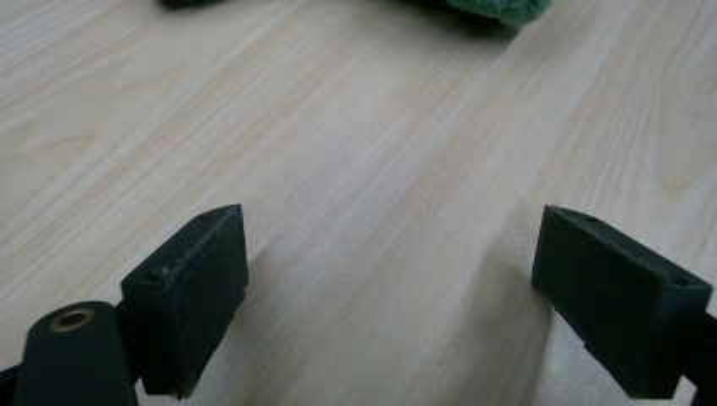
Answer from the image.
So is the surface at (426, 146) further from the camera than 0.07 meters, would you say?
Yes.
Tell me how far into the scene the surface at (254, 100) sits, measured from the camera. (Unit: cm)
13 centimeters.
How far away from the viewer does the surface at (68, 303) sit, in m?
0.10 meters.
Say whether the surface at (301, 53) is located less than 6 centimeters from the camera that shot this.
No.
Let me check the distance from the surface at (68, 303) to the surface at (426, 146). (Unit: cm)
12 centimeters.
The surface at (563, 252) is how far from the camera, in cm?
8 centimeters.
